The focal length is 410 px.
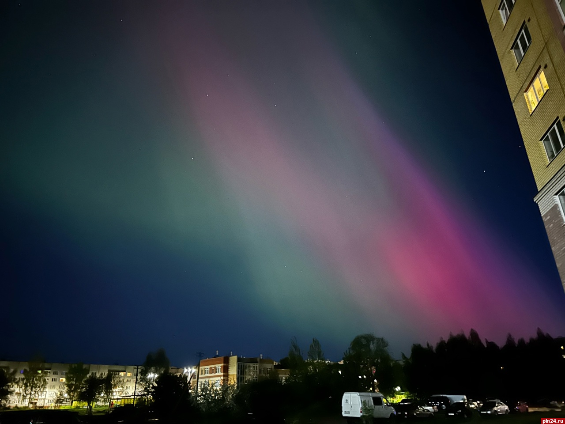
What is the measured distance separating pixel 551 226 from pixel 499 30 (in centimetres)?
976

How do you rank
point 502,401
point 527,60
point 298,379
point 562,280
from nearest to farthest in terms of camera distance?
point 562,280 → point 527,60 → point 502,401 → point 298,379

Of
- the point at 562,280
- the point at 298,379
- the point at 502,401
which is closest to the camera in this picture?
the point at 562,280

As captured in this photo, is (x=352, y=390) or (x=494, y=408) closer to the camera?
(x=494, y=408)

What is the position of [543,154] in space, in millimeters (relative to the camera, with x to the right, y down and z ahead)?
(10156, -2244, 15828)

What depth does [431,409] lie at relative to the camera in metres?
38.0

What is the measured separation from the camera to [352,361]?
73.8 meters

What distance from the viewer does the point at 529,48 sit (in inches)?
653

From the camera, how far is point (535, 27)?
15.9 meters

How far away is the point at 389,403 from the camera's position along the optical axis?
33.7m

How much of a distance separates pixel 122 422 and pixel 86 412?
55.0m

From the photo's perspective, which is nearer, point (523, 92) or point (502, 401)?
point (523, 92)

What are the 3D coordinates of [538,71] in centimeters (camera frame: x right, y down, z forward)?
(1014, -556, 1611)

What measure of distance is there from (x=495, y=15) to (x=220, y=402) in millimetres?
32501

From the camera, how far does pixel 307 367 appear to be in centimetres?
7462

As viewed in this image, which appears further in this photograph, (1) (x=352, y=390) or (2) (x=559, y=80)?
(1) (x=352, y=390)

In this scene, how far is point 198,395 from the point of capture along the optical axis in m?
35.8

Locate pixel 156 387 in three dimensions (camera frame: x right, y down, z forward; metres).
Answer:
(-12.98, 18.01, 41.69)

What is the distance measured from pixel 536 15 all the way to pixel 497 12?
360cm

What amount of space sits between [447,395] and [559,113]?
40.6 m

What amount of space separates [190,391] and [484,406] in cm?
2713

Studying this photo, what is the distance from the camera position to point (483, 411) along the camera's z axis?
36281mm

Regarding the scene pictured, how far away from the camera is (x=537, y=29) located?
15766 millimetres
